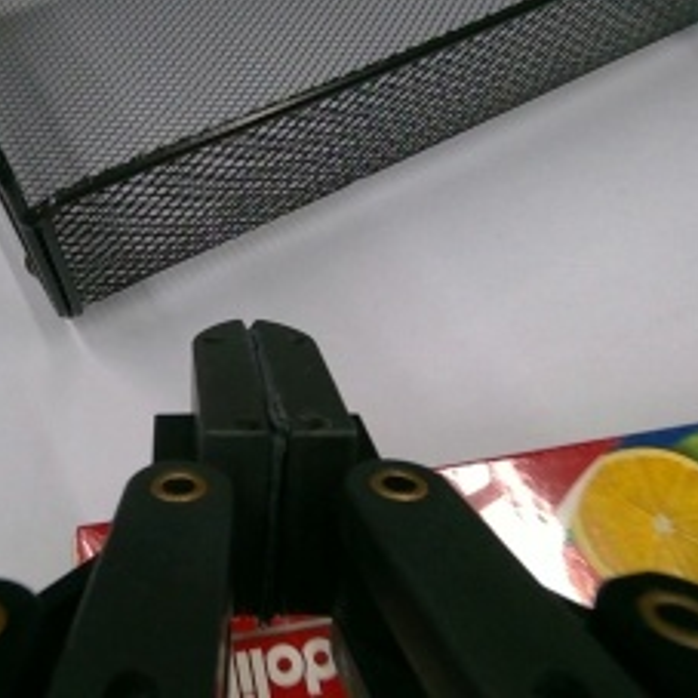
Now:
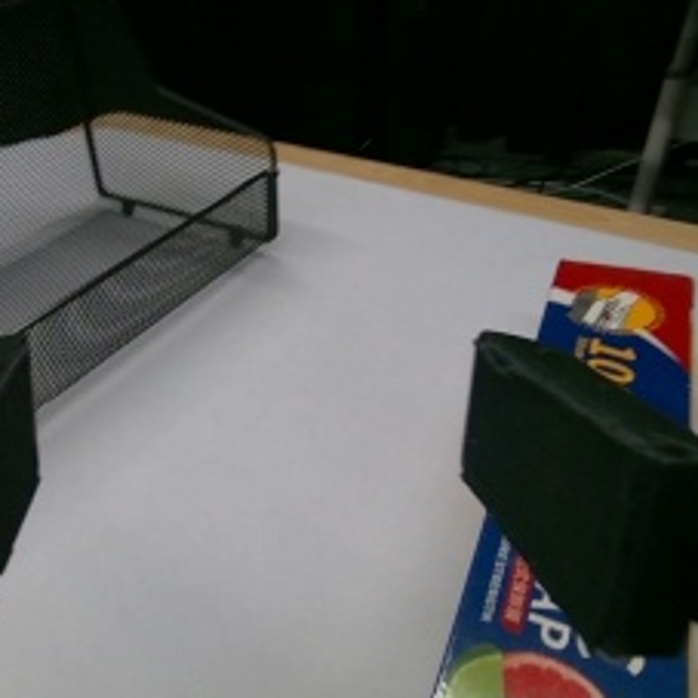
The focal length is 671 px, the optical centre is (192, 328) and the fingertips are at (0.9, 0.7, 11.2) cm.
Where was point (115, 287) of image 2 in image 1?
[528, 29]
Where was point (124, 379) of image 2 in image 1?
[470, 169]
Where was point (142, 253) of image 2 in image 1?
out of view
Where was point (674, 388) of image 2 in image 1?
out of view
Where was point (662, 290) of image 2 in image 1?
out of view
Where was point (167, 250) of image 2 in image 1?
out of view
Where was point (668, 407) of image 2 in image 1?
out of view
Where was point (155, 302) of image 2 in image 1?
[562, 63]
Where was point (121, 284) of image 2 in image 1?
[538, 26]
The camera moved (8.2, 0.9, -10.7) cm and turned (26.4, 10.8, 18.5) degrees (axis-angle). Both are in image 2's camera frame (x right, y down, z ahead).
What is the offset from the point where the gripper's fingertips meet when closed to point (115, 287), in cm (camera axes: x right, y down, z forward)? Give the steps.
Match in image 1: (528, 29)
Lens distortion: small
Corrected for the turn = (528, 29) rotated by (-26.4, -10.8, -18.5) degrees = (309, 303)
Disparity in x = 309 - 115 = 194 px
Pixels from centre = 309 - 192 = 117 px
Depth = (focal length * move right - pixels from centre * move ahead) / disparity = (671 * 8.2 - 117 * (-10.7)) / 194 = (5502.2 - (-1251.9)) / 194 = 6754.1 / 194 = 34.8 cm
Right of the camera = (x - centre x) * depth / focal length = (115 - 192) * 34.8 / 671 = -4.0 cm
Down from the camera = (y - centre y) * depth / focal length = (287 - 328) * 34.8 / 671 = -2.1 cm
Offset = (right, down, depth) - fingertips = (-4.0, -2.1, 34.8) - (0.9, 0.7, 11.2) = (-4.9, -2.8, 23.6) cm
If I closed now, would that point be between the fingertips? no
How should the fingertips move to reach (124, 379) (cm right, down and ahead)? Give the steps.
Match in image 1: (470, 169)
Lens distortion: small
Corrected for the turn = (470, 169) rotated by (-26.4, -10.8, -18.5) degrees = (316, 424)
Disparity in x = 316 - 124 = 192 px
Pixels from centre = 316 - 192 = 124 px
Depth = (focal length * move right - pixels from centre * move ahead) / disparity = (671 * 8.2 - 124 * (-10.7)) / 192 = (5502.2 - (-1326.8)) / 192 = 6829 / 192 = 35.6 cm
Right of the camera = (x - centre x) * depth / focal length = (124 - 192) * 35.6 / 671 = -3.6 cm
Down from the camera = (y - centre y) * depth / focal length = (379 - 328) * 35.6 / 671 = 2.7 cm
Offset = (right, down, depth) - fingertips = (-3.6, 2.7, 35.6) - (0.9, 0.7, 11.2) = (-4.5, 2.0, 24.4) cm
If I closed now, would that point be between the fingertips? no
